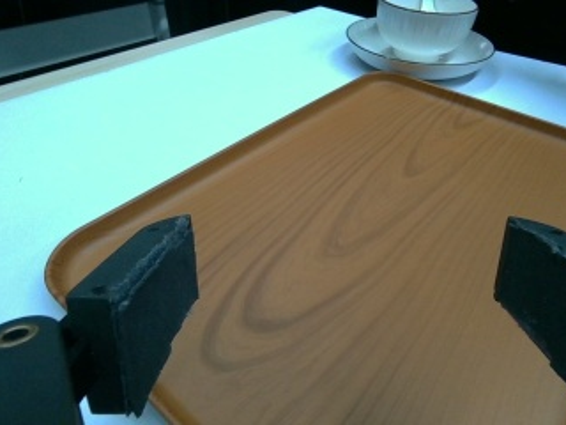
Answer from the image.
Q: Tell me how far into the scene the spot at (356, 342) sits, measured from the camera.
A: 18.8 cm from the camera.
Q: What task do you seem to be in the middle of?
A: Unclear; perhaps handling tableware
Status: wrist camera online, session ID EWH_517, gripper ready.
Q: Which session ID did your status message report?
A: The status message reported session ID EWH_517.
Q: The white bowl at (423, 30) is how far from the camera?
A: It's 40.2 cm away.
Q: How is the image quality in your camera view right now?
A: The picture is a bit soft and grainy, with a bluish-white glare on the table.
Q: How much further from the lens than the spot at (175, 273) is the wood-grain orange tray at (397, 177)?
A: About 20.1 cm.
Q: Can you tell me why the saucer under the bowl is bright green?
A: It's not green; it's white.
